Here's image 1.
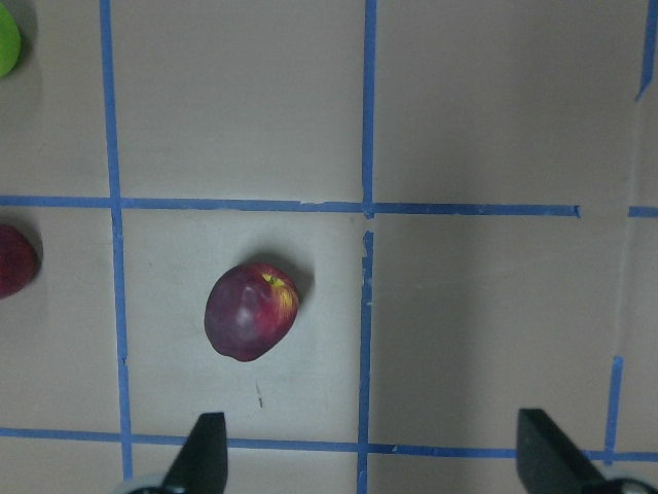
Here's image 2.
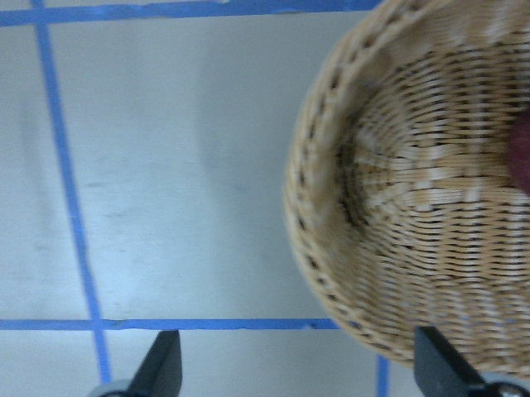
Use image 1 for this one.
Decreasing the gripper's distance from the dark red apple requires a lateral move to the left.
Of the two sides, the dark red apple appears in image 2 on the right.
